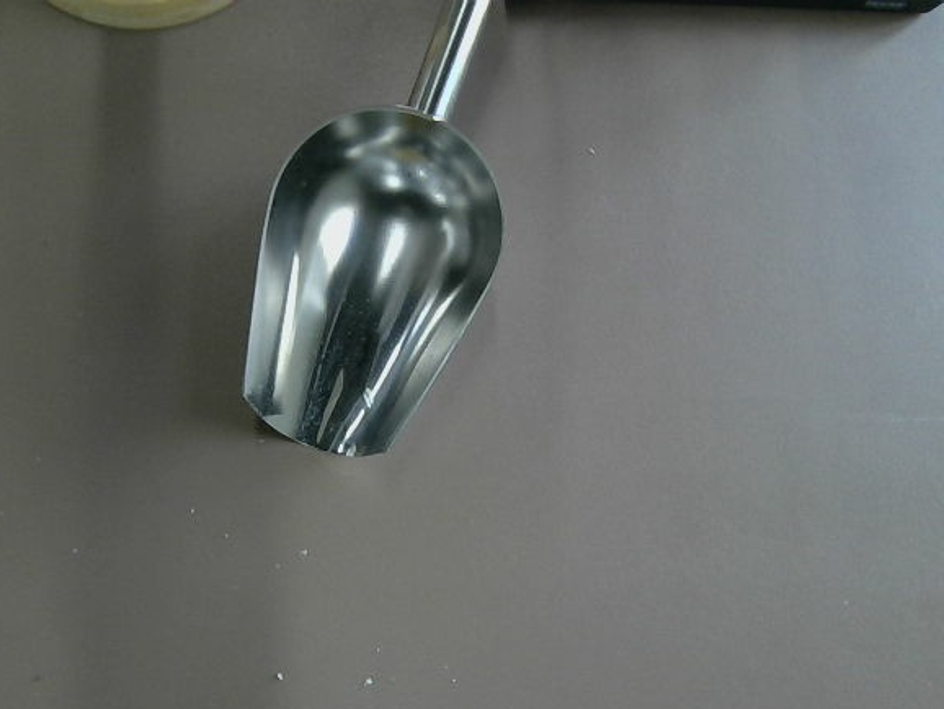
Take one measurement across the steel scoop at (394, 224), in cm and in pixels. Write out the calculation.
Actual size ≈ 9.6 cm
Edges: (268, 203), (500, 242)
Size in the image = √((500 − 268)² + (242 − 203)²) = 235 px
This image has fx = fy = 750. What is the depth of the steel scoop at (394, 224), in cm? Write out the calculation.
Distance = focal length × actual size ÷ size in the image = 750 × 9.6 ÷ 235 = 30.6 cm
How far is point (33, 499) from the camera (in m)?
0.34
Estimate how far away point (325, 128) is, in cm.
30.2
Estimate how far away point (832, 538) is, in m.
0.35
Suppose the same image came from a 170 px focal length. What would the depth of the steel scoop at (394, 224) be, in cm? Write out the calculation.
Distance = focal length × actual size ÷ size in the image = 170 × 9.6 ÷ 235 = 6.9 cm
